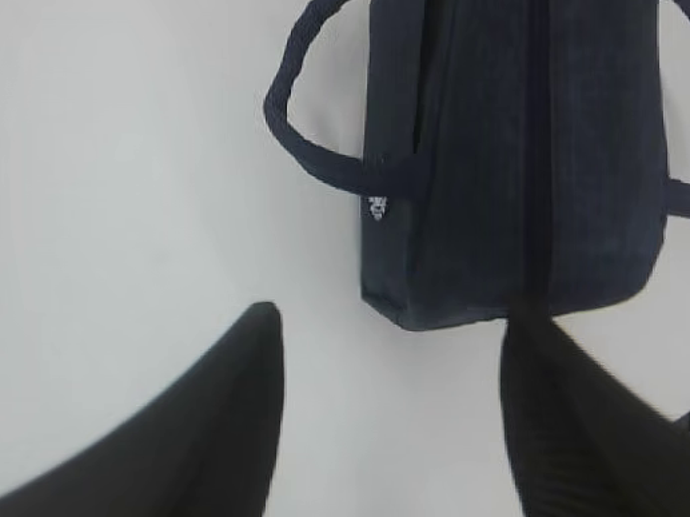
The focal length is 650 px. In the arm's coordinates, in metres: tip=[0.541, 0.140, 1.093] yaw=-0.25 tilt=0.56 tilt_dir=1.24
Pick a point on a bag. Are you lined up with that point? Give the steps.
Bag: pixel (510, 175)
Going straight down, the gripper lands at: (361, 320)
Offset right in the picture: about 0.060 m
Offset up in the picture: about 0.066 m
Picture right, in the arm's axes = (cos(yaw), sin(yaw)) = (cos(-0.25), sin(-0.25)) = (0.969, -0.247)
Picture up, in the arm's axes = (-sin(yaw), cos(yaw)) = (0.247, 0.969)
Move = offset right * picture right + offset up * picture up = 0.060 * (0.969, -0.247) + 0.066 * (0.247, 0.969) = (0.074, 0.049) m
Goal = tip + move = (0.541, 0.140) + (0.074, 0.049) = (0.615, 0.189) m
Distance to move = sqrt(0.074^2 + 0.049^2) = 0.089 m
Lined up (within 0.02 m)? 0.089 >= 0.02, so no
